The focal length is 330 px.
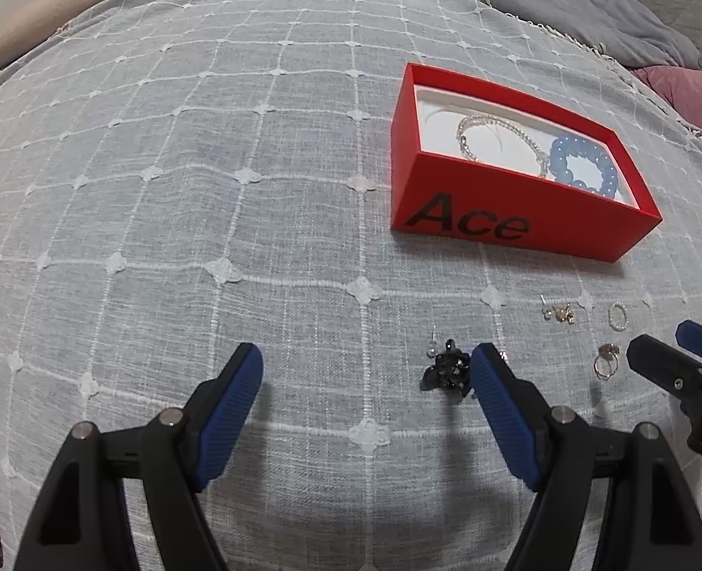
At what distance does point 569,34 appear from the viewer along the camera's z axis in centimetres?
46.3

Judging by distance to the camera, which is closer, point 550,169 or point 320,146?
point 550,169

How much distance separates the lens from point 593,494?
0.120 meters

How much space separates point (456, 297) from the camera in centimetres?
16.9

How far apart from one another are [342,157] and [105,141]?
0.201 metres

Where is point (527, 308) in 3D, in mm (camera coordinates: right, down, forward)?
(99, 14, 170)

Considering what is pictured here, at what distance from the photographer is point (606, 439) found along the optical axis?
0.063m

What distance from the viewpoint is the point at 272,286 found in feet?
0.531

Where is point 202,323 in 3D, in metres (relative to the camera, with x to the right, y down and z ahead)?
(-0.071, 0.019, 0.148)

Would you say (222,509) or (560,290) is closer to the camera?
(222,509)

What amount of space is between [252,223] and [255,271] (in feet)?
0.101

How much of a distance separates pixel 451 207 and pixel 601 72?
0.543 meters

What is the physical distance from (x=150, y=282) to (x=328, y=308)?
96 millimetres

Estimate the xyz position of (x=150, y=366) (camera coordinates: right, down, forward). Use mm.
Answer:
(-96, 40, 136)

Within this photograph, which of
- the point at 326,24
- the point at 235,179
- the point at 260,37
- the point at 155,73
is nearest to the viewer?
the point at 235,179

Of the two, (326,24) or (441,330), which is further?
(326,24)

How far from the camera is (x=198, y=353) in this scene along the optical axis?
14.2 cm

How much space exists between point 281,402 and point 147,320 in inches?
3.11

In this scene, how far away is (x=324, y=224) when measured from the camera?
0.181m

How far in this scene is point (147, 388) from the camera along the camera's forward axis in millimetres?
131

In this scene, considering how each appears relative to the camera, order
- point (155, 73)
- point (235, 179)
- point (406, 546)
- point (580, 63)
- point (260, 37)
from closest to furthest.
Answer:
point (406, 546), point (235, 179), point (155, 73), point (260, 37), point (580, 63)

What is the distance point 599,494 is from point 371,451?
0.136 metres

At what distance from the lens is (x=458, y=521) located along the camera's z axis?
118 mm
